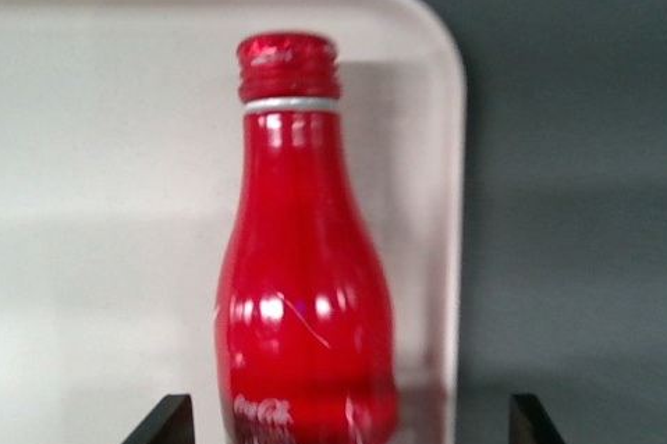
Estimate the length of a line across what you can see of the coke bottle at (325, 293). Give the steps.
Physical span: about 4.8 cm
Edges: (217, 301), (388, 289)
Apparent span = sqrt((388 - 217)^2 + (301 - 289)^2) = 171 px
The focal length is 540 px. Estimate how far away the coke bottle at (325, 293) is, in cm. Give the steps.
Depth = focal length * physical span / apparent span = 540 * 4.8 / 171 = 15.2 cm
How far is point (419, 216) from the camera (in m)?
0.180
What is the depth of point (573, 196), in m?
0.180
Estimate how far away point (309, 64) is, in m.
0.141
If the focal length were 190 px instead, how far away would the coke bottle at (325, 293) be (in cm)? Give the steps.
Depth = focal length * physical span / apparent span = 190 * 4.8 / 171 = 5.3 cm
